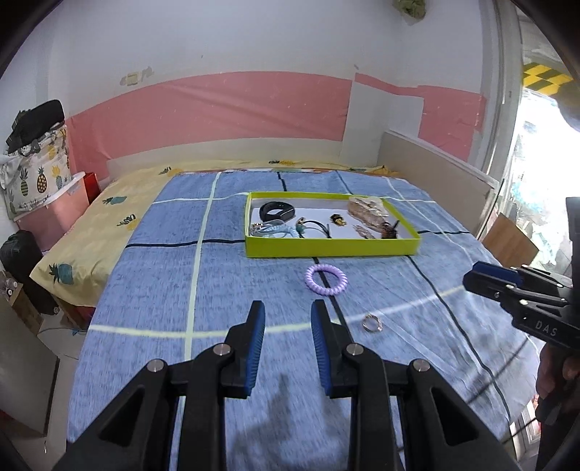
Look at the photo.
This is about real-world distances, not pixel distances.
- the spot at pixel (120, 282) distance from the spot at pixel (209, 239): 150 mm
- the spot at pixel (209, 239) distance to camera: 324 mm
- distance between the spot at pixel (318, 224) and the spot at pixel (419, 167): 1094 mm
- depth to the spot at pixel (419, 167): 1074 mm
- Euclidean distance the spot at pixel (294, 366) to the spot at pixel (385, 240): 220 mm
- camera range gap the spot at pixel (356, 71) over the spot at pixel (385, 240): 777 mm
